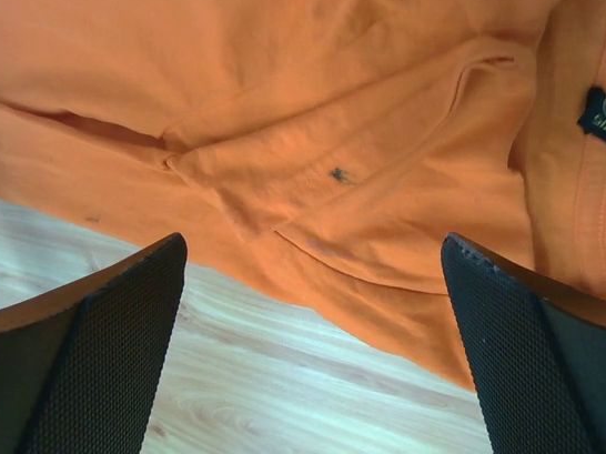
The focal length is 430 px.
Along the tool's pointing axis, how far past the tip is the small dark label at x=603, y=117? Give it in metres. ~0.037 metres
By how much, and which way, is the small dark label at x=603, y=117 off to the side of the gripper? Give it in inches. Right by 4.1 inches
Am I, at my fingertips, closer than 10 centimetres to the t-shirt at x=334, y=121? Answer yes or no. Yes
